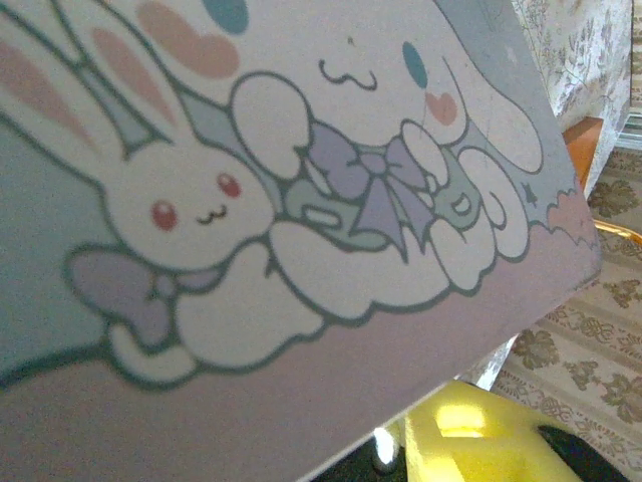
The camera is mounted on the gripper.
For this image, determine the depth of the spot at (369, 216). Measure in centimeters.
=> About 6.2 cm from the camera.
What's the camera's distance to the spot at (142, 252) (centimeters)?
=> The spot at (142, 252) sits about 4.4 cm away.
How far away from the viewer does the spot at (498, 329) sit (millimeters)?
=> I'd estimate 73 mm.
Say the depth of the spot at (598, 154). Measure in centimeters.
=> Depth: 56.9 cm.
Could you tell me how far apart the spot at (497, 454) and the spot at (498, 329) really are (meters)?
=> 0.023 m
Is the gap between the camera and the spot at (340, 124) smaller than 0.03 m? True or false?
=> False.
